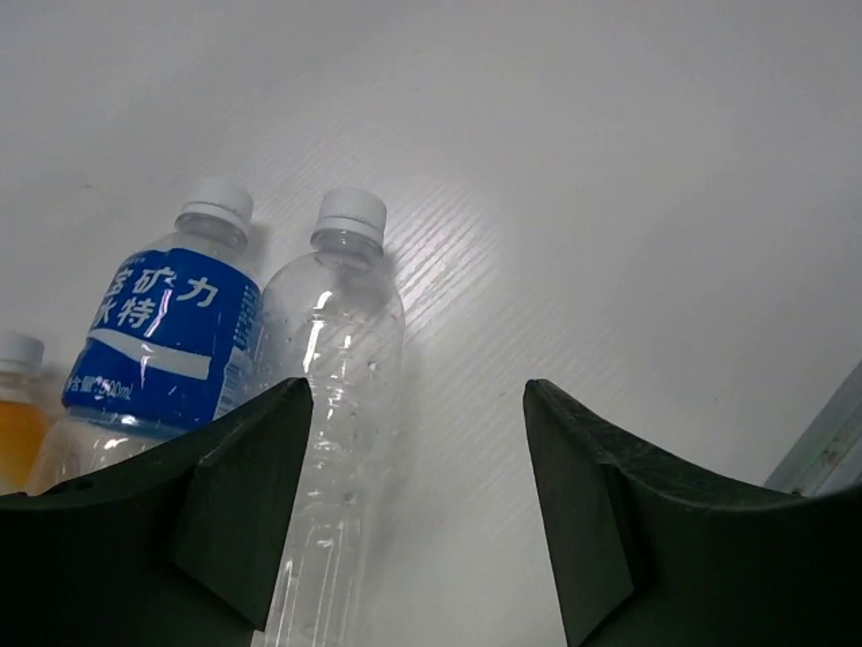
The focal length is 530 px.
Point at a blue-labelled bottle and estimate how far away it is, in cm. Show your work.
Pixel: (169, 339)
Opposite edges: (93, 321), (246, 387)
Span in pixels = √((246 - 93)² + (387 - 321)²) = 167 px
Actual span ≈ 6.3 cm
Distance = focal length × actual span / span in pixels = 530 × 6.3 / 167 = 20.0 cm
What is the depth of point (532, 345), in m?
0.252
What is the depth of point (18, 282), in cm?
26.7
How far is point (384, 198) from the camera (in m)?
0.275
